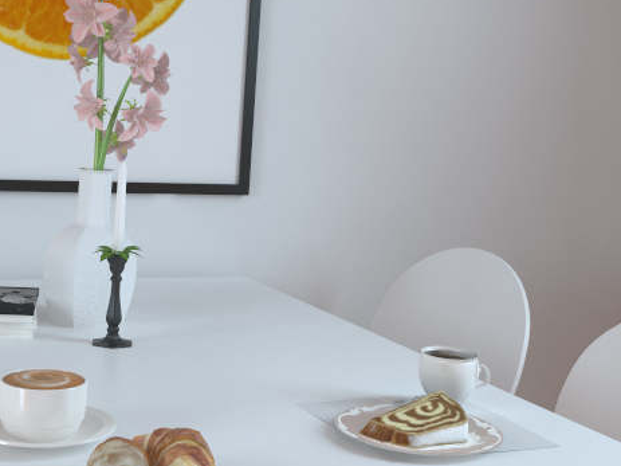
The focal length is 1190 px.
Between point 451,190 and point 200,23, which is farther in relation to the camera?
point 451,190

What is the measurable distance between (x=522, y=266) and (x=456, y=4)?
2.03 feet

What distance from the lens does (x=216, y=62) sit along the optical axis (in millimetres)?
2326

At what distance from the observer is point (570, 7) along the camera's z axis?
2714 millimetres

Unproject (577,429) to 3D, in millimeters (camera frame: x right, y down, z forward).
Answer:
(323, 235, 1489)

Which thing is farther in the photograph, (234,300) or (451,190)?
(451,190)

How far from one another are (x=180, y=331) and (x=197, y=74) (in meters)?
0.64

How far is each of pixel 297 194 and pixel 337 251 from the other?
16 cm

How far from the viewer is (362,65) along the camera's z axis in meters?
2.49

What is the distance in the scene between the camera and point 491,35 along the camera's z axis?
262 cm

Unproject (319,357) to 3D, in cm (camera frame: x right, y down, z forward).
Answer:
(1, 18, 176)

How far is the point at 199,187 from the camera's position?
7.68 ft

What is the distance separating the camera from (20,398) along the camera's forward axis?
1.25 meters

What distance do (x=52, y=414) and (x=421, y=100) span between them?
149cm

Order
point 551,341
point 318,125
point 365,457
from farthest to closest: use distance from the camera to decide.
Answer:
point 551,341 > point 318,125 > point 365,457

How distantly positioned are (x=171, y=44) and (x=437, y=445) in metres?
1.16

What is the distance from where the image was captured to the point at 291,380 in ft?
5.30

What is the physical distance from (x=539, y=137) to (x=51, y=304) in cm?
131

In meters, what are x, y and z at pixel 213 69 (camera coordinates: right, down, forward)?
(-0.19, -0.32, 2.32)

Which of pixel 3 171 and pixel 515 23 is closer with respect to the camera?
pixel 3 171

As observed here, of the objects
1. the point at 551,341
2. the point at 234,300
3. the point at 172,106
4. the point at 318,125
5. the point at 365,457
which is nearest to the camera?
the point at 365,457

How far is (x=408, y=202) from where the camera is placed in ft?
8.49

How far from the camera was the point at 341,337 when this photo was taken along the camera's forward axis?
190cm
